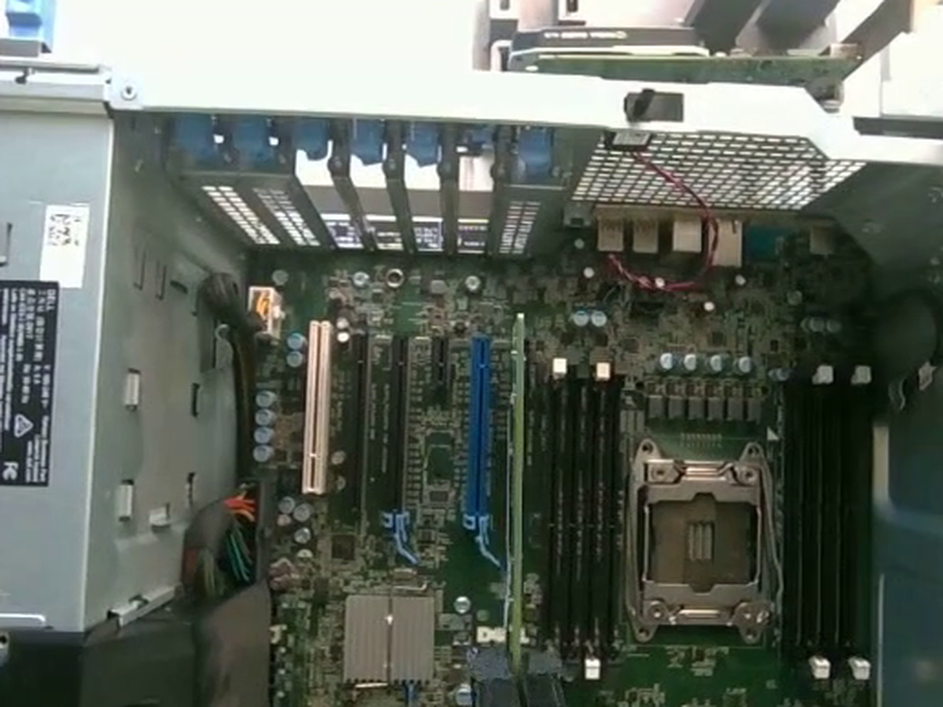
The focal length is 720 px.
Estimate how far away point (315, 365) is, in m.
0.36
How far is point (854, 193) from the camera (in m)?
0.31
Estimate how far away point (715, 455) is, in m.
0.37
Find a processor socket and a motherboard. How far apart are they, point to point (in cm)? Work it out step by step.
Processor socket: at (696, 515), depth ≈ 36.9 cm
Motherboard: at (546, 456), depth ≈ 37.1 cm
Offset across the image ≈ 8.3 cm
Depth offset = 37.1 − 36.9 = 0.2 cm
Distance = √(offset across the image² + depth offset²) = √(8.3² + 0.2²) = 8.3 cm
